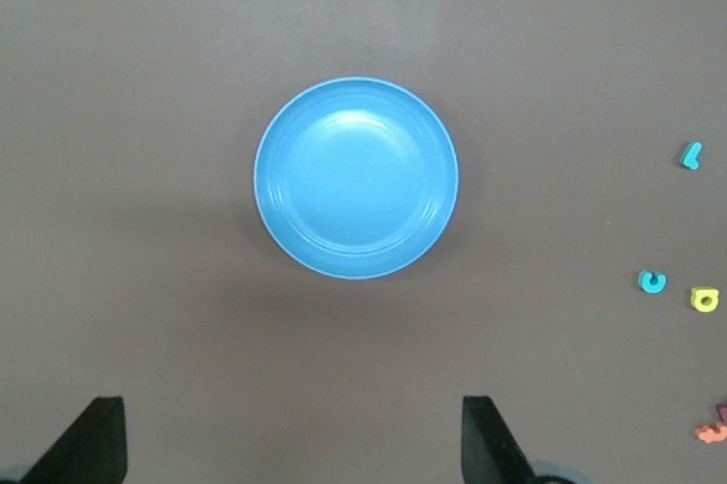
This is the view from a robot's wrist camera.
### what correction lines the end effector up with the blue plate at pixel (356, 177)? horizontal and vertical
Answer in meters.
0.035 right and 0.042 up

### Need depth of the blue plate from the camera. Answer in meters.
0.569

